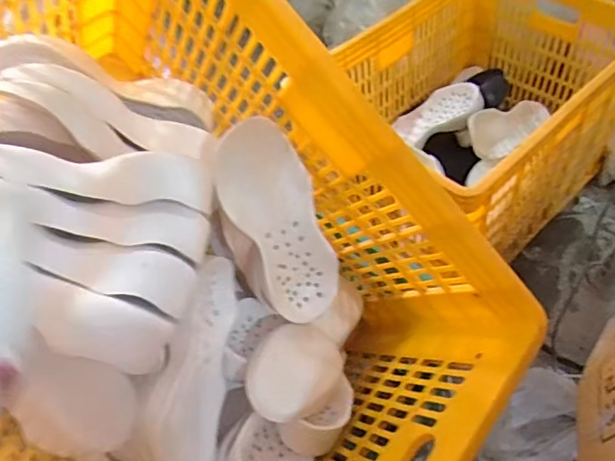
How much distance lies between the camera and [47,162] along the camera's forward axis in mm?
514

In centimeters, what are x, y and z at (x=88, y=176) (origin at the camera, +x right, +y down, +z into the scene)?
(-21.9, -5.4, 52.4)

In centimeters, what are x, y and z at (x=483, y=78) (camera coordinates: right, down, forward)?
(44.3, -38.1, 125.9)

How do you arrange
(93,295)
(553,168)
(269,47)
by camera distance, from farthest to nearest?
(553,168) → (269,47) → (93,295)

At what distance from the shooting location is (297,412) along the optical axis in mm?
637

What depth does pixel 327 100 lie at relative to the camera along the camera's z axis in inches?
20.77

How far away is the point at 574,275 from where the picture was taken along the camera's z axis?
1091 millimetres

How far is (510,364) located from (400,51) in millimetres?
869

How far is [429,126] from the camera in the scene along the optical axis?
1.240 meters

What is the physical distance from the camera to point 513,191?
0.909 m

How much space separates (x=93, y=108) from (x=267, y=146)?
20.0 centimetres

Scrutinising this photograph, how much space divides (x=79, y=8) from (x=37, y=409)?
48.7 cm

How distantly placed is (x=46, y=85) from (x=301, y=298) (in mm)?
388

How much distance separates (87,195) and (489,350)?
0.469 metres

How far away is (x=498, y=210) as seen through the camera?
3.003 feet

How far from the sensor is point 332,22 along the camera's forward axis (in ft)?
5.213

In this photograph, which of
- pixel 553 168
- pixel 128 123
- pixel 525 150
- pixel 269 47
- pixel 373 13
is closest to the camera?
pixel 269 47

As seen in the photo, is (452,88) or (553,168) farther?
(452,88)

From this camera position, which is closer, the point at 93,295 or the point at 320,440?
the point at 93,295

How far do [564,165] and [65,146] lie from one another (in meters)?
0.958

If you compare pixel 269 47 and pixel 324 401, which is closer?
pixel 269 47

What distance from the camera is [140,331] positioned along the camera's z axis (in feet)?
1.610

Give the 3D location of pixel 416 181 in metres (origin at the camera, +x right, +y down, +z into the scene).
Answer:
(0.114, -0.051, 0.527)
